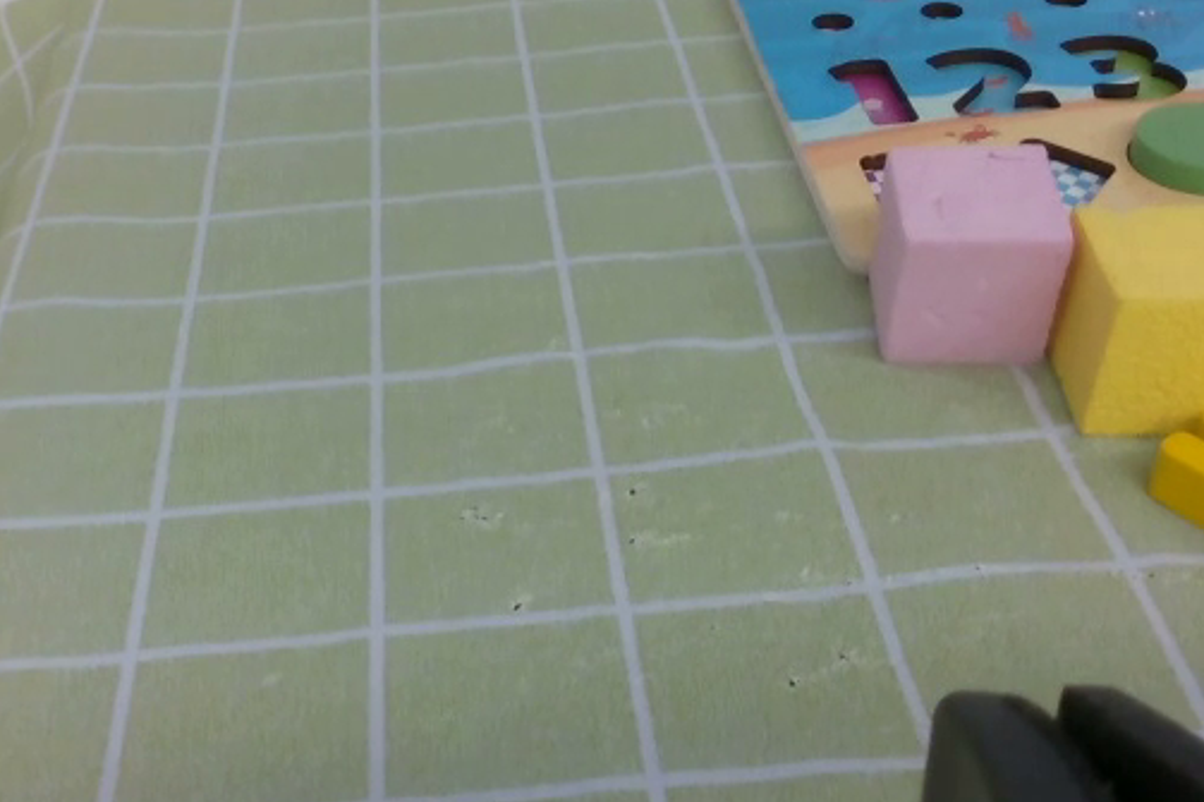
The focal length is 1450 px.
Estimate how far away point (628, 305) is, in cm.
37.6
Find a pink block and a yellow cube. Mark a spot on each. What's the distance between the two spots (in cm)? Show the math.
Pink block: at (973, 247), depth ≈ 32.3 cm
Yellow cube: at (1150, 329), depth ≈ 30.5 cm
Difference in the image plane ≈ 3.6 cm
Depth difference = 32.3 - 30.5 = 1.8 cm
Straight-line distance = √(difference in the image plane² + depth difference²) = √(3.6² + 1.8²) = 4.0 cm
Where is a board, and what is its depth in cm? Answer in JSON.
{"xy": [1042, 37], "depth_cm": 45.9}
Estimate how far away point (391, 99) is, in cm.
47.2
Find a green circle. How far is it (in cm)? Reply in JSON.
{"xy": [1186, 149], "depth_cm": 38.8}
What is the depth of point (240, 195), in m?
0.432
